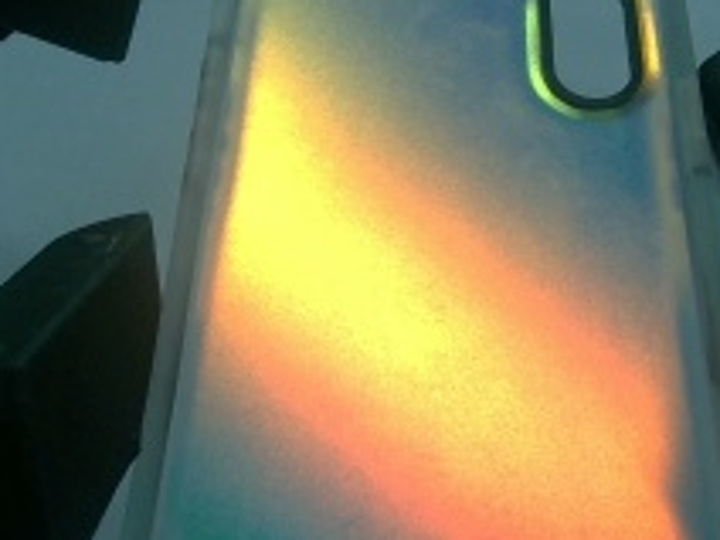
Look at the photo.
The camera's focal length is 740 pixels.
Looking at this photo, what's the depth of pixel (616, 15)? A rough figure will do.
11 centimetres
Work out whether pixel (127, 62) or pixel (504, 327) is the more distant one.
pixel (127, 62)
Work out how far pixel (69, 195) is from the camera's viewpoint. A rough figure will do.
30 centimetres
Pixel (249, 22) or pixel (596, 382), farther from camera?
pixel (249, 22)
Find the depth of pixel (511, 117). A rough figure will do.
10 centimetres
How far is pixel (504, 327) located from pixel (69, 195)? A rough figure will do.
25 centimetres
